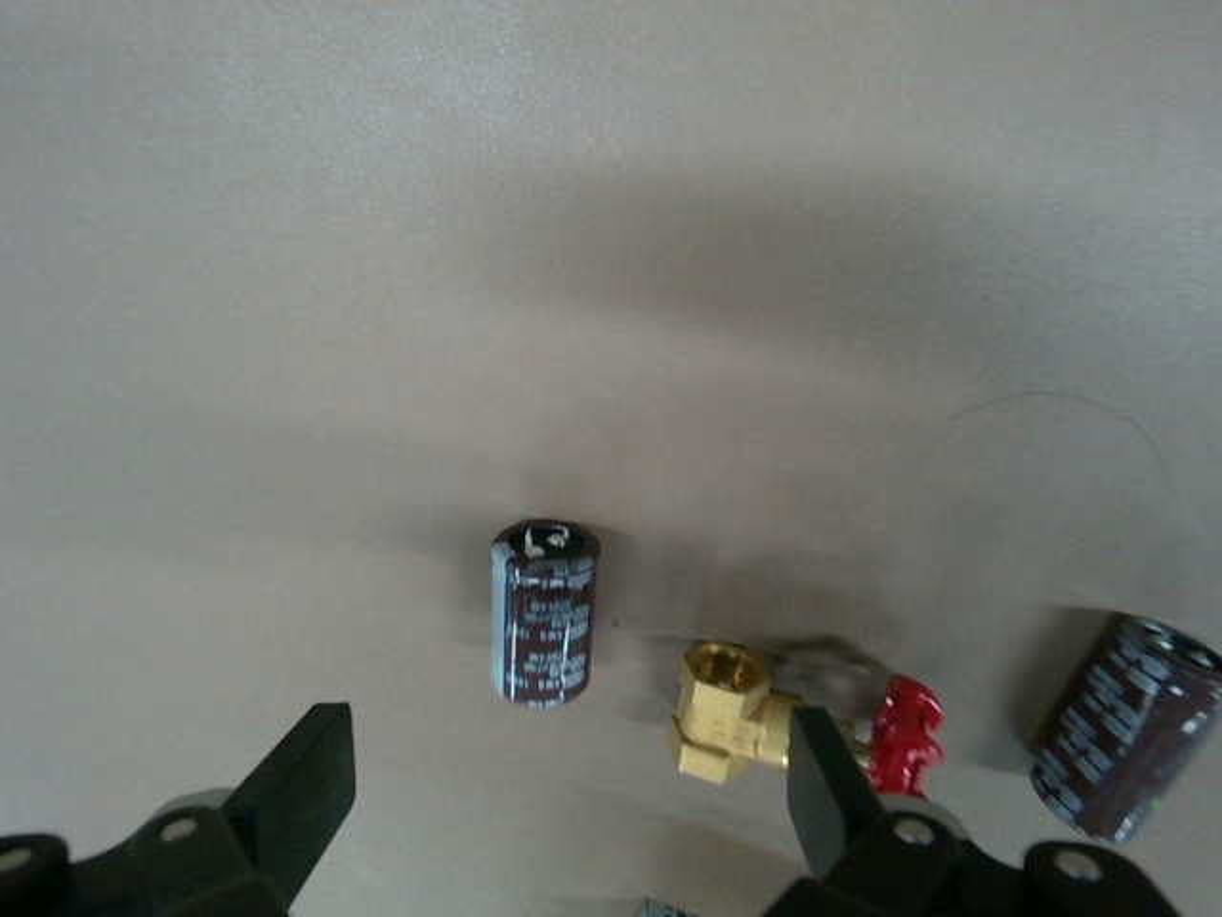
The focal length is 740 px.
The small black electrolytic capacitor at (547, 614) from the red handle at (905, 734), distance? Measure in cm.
10.2 centimetres
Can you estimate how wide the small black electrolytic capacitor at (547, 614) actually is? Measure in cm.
2.8 centimetres
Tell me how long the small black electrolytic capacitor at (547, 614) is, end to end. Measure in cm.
5.3 centimetres
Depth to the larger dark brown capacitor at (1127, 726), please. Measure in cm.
21.0 centimetres
